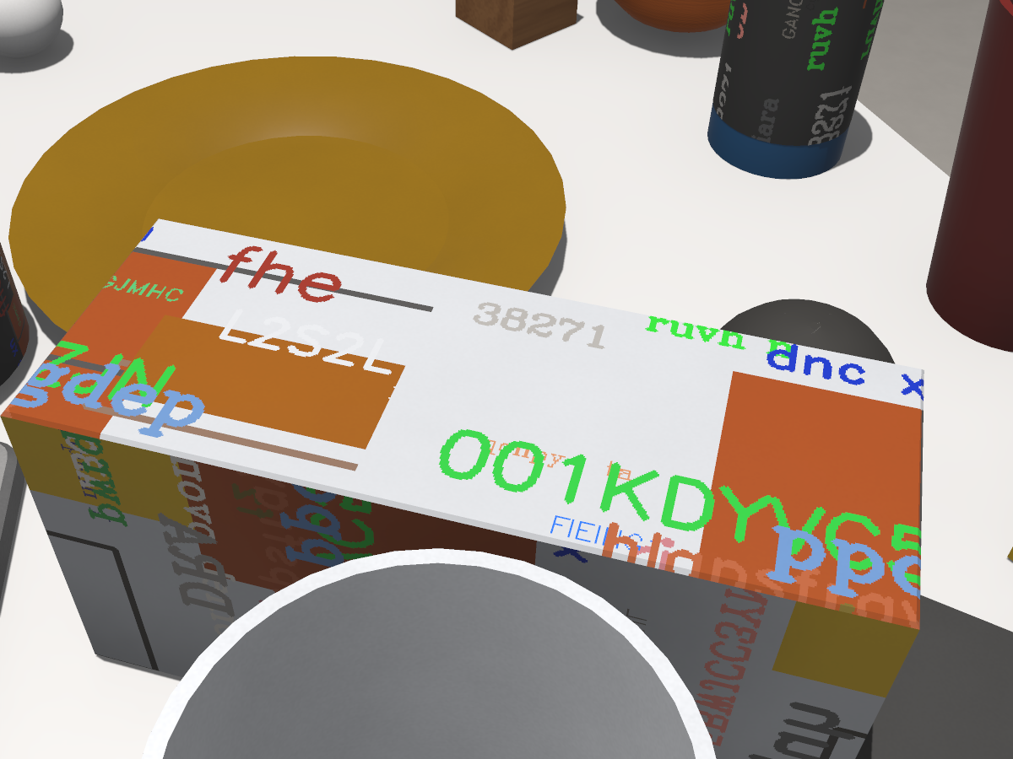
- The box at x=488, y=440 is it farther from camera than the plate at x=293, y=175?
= nope
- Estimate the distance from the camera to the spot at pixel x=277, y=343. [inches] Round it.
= 10
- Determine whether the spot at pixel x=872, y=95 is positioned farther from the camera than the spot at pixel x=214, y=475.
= yep
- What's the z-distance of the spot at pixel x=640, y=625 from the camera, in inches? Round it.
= 9
